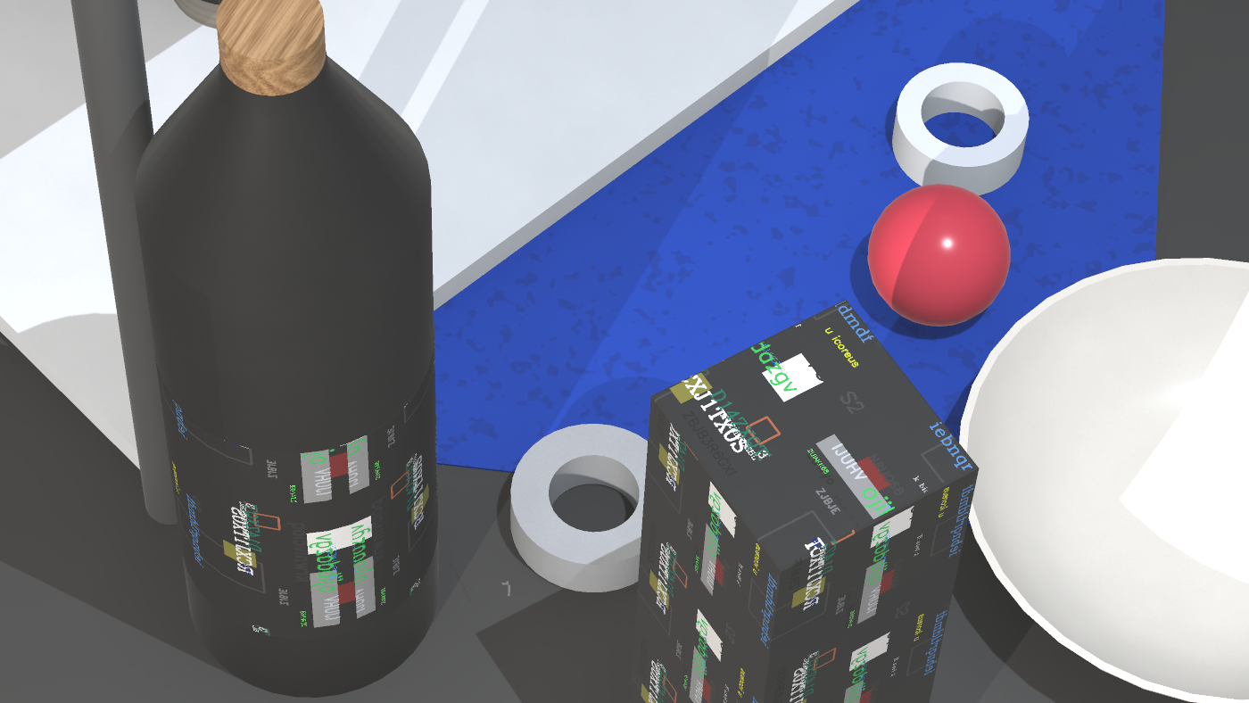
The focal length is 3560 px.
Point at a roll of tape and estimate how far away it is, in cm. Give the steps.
Location: (968, 98)
Opposite edges: (896, 116), (1025, 138)
Size in pixels = √((1025 − 896)² + (138 − 116)²) = 131 px
Real size ≈ 5.0 cm
Depth = focal length × real size ÷ size in pixels = 3560 × 5.0 ÷ 131 = 135.9 cm
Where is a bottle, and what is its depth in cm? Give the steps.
Location: (295, 358)
Opposite edges: (154, 351), (433, 345)
Size in pixels = √((433 − 154)² + (351 − 345)²) = 279 px
Real size ≈ 8.6 cm
Depth = focal length × real size ÷ size in pixels = 3560 × 8.6 ÷ 279 = 109.7 cm
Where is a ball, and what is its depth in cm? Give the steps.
Location: (938, 254)
Opposite edges: (888, 204), (989, 305)
Size in pixels = √((989 − 888)² + (305 − 204)²) = 143 px
Real size ≈ 5.2 cm
Depth = focal length × real size ÷ size in pixels = 3560 × 5.2 ÷ 143 = 129.5 cm
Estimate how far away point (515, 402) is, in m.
1.295
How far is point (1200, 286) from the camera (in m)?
1.293
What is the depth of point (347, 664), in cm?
121.0
